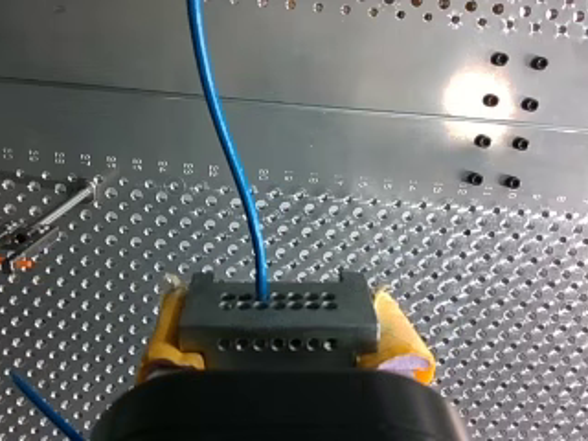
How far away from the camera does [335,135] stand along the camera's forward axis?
1.421ft

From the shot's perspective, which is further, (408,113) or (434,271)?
(434,271)

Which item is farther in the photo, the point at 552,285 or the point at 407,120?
the point at 552,285

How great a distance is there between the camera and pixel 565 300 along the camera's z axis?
0.485m

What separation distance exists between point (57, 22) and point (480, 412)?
48.2 cm

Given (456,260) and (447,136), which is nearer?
(447,136)

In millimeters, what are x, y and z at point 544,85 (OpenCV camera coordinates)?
(189, -102, 431)

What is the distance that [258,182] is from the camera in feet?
1.446

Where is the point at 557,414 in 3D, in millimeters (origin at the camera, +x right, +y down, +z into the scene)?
(242, 179, 518)

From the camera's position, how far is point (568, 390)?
513 millimetres

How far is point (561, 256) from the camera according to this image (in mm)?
473

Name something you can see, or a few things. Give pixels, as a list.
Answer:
- connector [278, 322]

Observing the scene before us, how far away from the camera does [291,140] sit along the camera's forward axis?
432 mm

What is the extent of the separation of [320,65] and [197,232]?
0.164 m

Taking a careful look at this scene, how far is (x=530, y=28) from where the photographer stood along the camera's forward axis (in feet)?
1.374

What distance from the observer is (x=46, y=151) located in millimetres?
425

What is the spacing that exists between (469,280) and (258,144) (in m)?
0.212

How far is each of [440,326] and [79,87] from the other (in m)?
0.354
